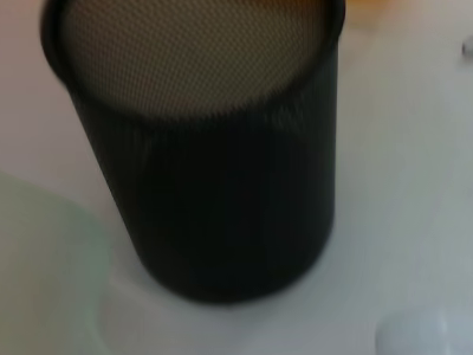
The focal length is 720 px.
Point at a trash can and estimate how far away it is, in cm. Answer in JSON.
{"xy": [190, 32], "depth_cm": 24.0}
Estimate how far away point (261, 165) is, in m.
0.193
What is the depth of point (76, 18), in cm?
21.1
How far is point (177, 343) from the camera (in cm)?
24.7
